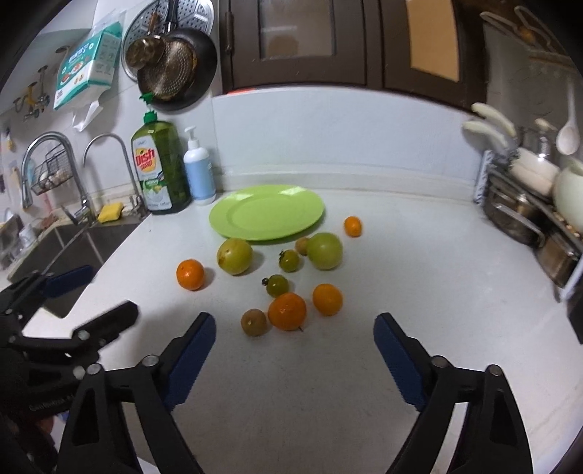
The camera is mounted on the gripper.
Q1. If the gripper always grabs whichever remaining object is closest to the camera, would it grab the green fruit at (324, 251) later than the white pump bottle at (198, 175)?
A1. no

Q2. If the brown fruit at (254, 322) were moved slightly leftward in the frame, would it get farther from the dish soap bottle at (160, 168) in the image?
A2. no

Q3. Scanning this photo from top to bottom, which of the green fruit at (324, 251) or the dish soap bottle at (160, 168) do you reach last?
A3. the green fruit

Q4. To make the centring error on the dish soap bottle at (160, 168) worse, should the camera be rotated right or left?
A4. right

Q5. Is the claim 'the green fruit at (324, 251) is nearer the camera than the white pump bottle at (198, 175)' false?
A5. no

